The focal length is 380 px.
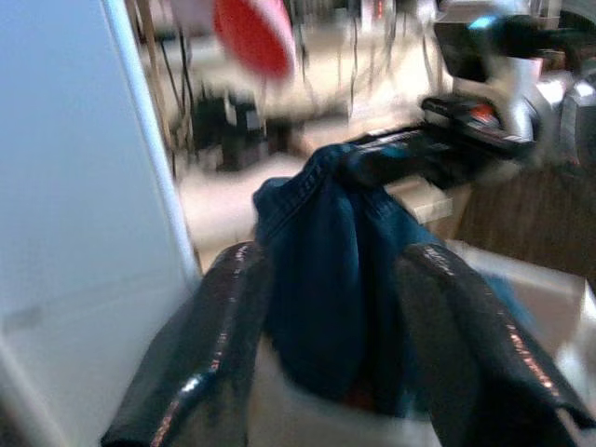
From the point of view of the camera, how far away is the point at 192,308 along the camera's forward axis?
0.226 ft

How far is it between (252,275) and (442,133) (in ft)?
0.569

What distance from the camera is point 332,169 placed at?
210 mm

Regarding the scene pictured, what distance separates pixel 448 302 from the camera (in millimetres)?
72

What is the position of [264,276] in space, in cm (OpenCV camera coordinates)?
(-0.9, 1.3, 9.1)

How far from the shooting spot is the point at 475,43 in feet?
0.652

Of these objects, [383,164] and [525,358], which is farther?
[383,164]

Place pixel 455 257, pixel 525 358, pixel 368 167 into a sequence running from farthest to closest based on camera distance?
pixel 368 167 → pixel 455 257 → pixel 525 358

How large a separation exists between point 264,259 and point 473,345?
50 mm

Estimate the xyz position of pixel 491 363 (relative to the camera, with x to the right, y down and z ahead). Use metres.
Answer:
(0.030, 0.022, 0.060)

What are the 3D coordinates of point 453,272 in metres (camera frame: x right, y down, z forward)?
(0.032, 0.010, 0.079)

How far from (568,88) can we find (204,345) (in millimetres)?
251

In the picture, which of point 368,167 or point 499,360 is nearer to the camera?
point 499,360

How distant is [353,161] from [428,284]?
5.11 inches

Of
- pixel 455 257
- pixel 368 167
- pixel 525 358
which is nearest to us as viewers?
pixel 525 358

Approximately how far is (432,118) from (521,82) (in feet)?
0.160

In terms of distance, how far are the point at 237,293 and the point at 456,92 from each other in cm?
20.1

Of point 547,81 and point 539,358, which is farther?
point 547,81

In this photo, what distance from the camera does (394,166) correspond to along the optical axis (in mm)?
208

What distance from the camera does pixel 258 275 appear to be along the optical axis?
8.6 cm

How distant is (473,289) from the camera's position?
0.240 ft

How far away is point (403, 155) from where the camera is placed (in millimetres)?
209

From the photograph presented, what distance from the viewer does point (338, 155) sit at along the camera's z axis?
0.682ft
